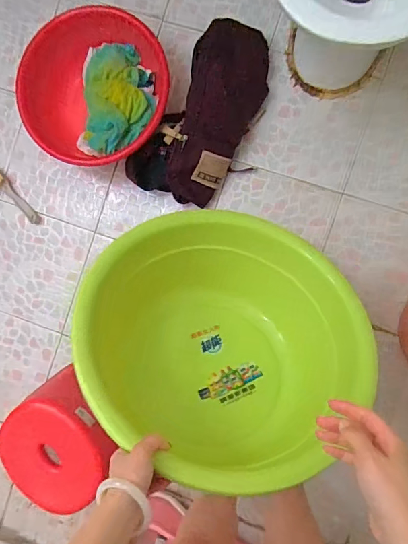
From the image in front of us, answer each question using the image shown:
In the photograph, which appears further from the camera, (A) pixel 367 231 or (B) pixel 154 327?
(A) pixel 367 231

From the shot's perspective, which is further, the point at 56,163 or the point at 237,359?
the point at 56,163

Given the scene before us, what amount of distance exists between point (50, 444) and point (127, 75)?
905mm

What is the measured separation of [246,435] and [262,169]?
2.093 ft

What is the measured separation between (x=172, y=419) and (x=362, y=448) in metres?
0.419

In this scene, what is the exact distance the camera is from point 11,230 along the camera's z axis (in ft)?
3.750

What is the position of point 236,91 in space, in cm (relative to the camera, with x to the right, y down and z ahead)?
(7.7, -42.6, 96.1)

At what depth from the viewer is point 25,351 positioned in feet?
3.741

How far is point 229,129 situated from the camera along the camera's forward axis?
0.984 metres

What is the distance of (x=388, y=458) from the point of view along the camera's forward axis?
0.396 metres

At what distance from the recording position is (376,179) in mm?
1013

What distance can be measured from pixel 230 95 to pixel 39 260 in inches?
26.45

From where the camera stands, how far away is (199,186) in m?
1.015

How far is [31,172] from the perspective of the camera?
3.632ft

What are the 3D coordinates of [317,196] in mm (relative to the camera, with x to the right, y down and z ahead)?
(288, -192, 1033)

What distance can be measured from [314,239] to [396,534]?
75.9cm

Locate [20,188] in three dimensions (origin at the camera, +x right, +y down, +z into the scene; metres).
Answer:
(-0.504, -0.228, 1.117)

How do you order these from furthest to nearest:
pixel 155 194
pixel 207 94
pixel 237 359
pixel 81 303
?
pixel 155 194 > pixel 207 94 > pixel 237 359 > pixel 81 303

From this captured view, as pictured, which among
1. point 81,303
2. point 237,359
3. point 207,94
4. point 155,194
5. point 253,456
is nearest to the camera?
point 81,303

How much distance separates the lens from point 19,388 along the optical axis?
3.667 feet

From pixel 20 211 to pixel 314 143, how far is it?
80.6 centimetres

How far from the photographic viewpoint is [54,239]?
1123mm

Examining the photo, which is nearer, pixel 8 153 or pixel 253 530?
pixel 253 530
